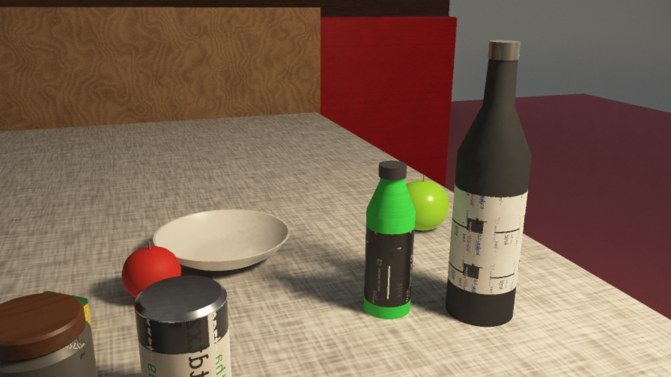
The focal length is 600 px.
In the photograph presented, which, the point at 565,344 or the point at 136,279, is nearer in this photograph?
the point at 565,344

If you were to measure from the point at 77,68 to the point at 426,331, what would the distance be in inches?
49.17

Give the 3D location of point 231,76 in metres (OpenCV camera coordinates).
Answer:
(-0.290, -0.311, 1.667)

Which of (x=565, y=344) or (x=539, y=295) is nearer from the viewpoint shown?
(x=565, y=344)

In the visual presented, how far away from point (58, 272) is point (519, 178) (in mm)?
576

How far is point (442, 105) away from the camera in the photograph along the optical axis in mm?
2096

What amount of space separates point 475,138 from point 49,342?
1.390 feet

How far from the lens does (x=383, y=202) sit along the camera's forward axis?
2.077ft

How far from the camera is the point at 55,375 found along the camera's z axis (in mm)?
395

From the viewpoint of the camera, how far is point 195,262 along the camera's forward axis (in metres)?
0.729

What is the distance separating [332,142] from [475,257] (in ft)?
2.747

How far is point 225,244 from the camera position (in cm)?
84.6

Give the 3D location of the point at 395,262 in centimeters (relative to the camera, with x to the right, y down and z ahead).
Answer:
(6.4, 8.0, 64.5)

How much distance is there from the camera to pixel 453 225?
652 millimetres

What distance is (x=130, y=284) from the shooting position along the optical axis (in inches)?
26.53

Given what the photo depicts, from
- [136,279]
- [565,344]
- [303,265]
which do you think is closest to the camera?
[565,344]

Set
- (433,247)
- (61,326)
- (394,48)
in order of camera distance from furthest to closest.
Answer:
(394,48) > (433,247) > (61,326)

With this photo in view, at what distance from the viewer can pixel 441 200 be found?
2.892ft

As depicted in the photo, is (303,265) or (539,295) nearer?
(539,295)

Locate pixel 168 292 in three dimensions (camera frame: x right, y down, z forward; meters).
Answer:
(-0.137, 0.086, 0.493)

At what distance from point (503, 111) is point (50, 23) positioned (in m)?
1.277

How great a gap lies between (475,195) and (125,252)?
1.608 ft

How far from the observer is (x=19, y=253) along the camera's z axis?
820mm
